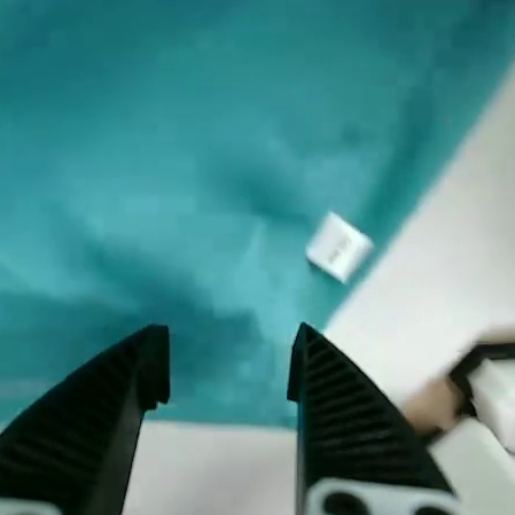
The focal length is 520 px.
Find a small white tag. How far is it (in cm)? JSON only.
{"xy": [338, 247], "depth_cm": 16.2}
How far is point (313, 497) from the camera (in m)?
0.075
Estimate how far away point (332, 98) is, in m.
0.139
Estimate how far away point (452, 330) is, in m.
0.187
